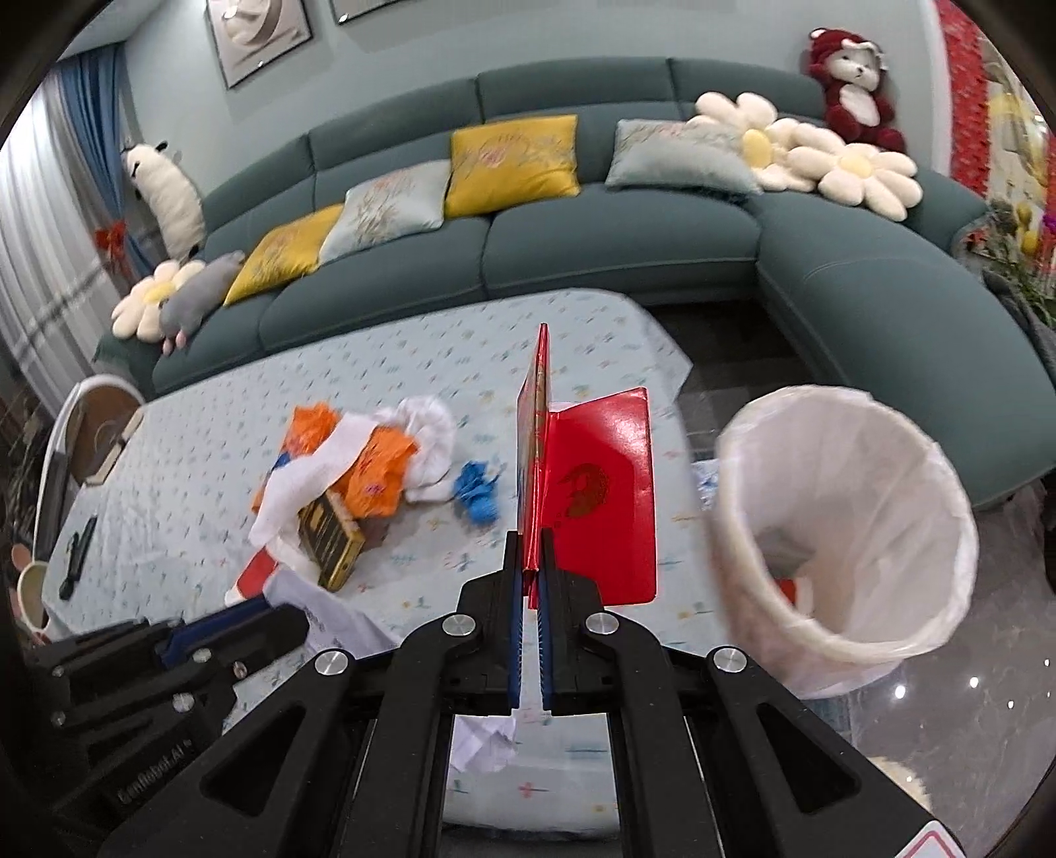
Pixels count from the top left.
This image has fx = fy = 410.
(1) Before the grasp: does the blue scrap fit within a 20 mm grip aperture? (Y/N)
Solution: N
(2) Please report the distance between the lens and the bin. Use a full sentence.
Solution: In this image, the depth of the bin is roughly 344 mm.
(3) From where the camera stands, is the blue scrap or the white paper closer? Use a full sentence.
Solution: Between the blue scrap and the white paper, the one that comes first in depth is the white paper.
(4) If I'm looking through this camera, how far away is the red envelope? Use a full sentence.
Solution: The estimated depth of the red envelope from the camera is 161 mm.
